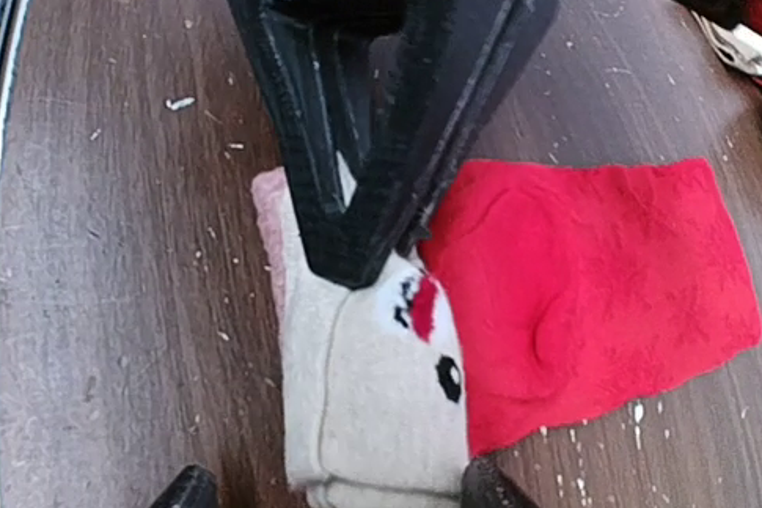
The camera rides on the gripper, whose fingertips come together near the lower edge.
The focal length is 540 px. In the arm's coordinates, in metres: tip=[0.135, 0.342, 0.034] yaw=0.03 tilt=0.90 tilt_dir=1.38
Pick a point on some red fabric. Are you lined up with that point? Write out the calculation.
Red fabric: pixel (599, 287)
Where the gripper would land if lowered vertically: (340, 493)
Gap right in the picture ≈ 0.092 m
Gap up in the picture ≈ 0.052 m
Picture right, in the arm's axes = (cos(yaw), sin(yaw)) = (cos(0.03), sin(0.03)) = (1.000, 0.030)
Picture up, in the arm's axes = (-sin(yaw), cos(yaw)) = (-0.030, 1.000)
Move = gap right * picture right + gap up * picture up = 0.092 * (1.000, 0.030) + 0.052 * (-0.030, 1.000) = (0.090, 0.055) m
New position = tip + move = (0.135, 0.342) + (0.090, 0.055) = (0.225, 0.397) m
Length of the move = sqrt(0.090^2 + 0.055^2) = 0.105 m
Lined up (within 0.02 m)? 0.105 >= 0.02, so no
